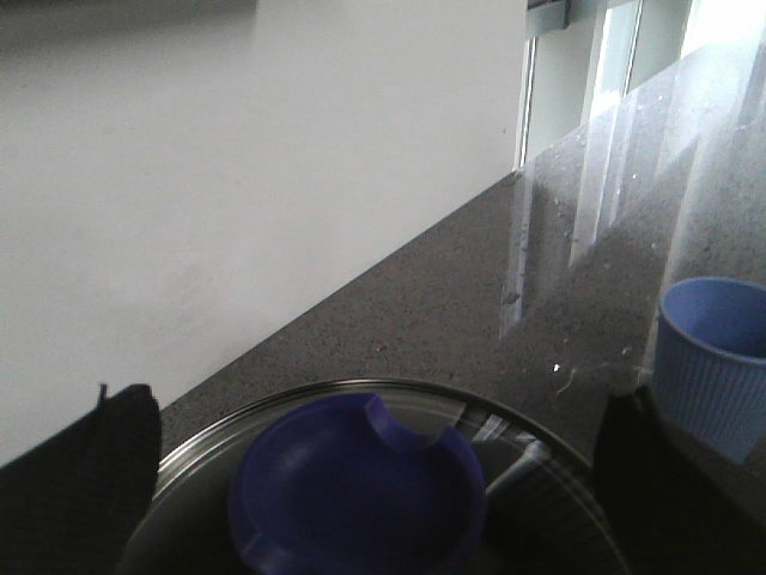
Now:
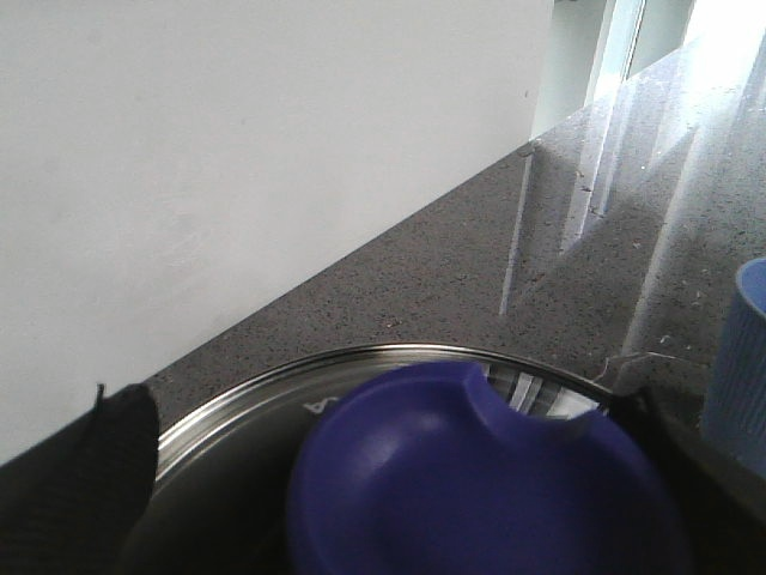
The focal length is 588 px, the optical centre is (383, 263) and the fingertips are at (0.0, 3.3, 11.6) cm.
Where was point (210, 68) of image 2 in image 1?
[206, 141]
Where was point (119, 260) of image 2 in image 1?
[137, 306]
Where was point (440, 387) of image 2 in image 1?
[348, 410]
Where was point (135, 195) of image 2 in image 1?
[148, 251]
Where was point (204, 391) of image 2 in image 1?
[215, 414]
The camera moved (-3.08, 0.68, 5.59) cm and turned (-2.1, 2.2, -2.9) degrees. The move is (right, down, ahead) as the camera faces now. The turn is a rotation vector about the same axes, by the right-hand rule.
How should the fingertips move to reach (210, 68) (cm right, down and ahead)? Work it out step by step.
Same point in image 1: (206, 141)
Lens distortion: small
Without the rotation = (206, 141) rotated by (2.1, -2.2, 2.9) degrees = (187, 107)
Parallax in y = 107 - 68 = 39 px
Pixels from centre = 107 - 263 = -156 px
Depth = (focal length · move down - pixels from centre · move ahead) / parallax = (588 · 0.68 - (-156) · 5.59) / 39 = (399.84 - (-872.04)) / 39 = 1271.88 / 39 = 32.6 cm
Right of the camera = (x - centre x) · depth / focal length = (210 - 383) · 32.6 / 588 = -9.6 cm
Down from the camera = (y - centre y) · depth / focal length = (68 - 263) · 32.6 / 588 = -10.8 cm
From the fingertips = (right, down, depth) - fingertips = (-9.6, -10.8, 32.6) - (0.0, 3.3, 11.6) = (-9.6, -14.1, 21.0) cm
Between the fingers? no
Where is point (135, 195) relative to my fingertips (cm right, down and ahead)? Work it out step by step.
Same point in image 1: (148, 251)
Lens distortion: small
Without the rotation = (148, 251) rotated by (2.1, -2.2, 2.9) degrees = (122, 216)
Parallax in y = 216 - 195 = 21 px
Pixels from centre = 216 - 263 = -47 px
Depth = (focal length · move down - pixels from centre · move ahead) / parallax = (588 · 0.68 - (-47) · 5.59) / 21 = (399.84 - (-262.73)) / 21 = 662.57 / 21 = 31.6 cm
Right of the camera = (x - centre x) · depth / focal length = (135 - 383) · 31.6 / 588 = -13.3 cm
Down from the camera = (y - centre y) · depth / focal length = (195 - 263) · 31.6 / 588 = -3.7 cm
From the fingertips = (right, down, depth) - fingertips = (-13.3, -3.7, 31.6) - (0.0, 3.3, 11.6) = (-13.3, -7.0, 20.0) cm
Between the fingers? no
